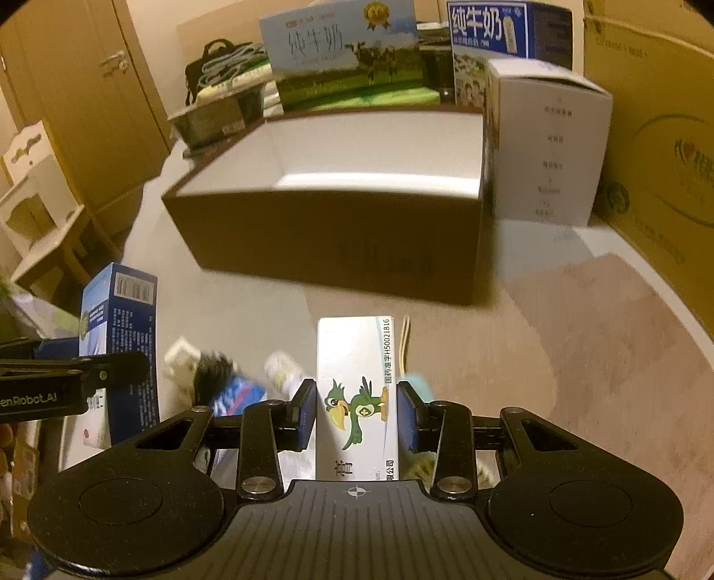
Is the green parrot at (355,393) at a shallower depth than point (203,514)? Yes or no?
No.
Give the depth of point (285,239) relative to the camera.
31.1 cm.
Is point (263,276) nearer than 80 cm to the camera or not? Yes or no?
Yes.
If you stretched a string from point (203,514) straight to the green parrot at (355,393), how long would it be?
9.1 cm.
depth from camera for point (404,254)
27.7 cm.
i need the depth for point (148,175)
152.5 cm.
